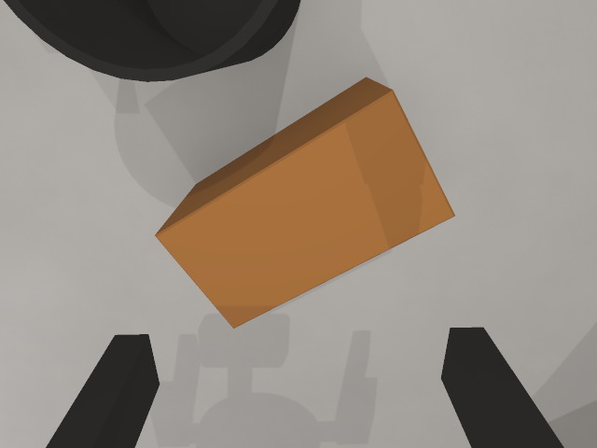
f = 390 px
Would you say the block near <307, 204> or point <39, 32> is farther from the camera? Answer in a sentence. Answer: I think the block near <307, 204>.
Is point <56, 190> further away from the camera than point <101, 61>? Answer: yes
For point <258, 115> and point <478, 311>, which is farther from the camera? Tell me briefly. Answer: Point <478, 311>, I'd say.
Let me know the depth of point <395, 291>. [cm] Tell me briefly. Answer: 25.1 cm or so.
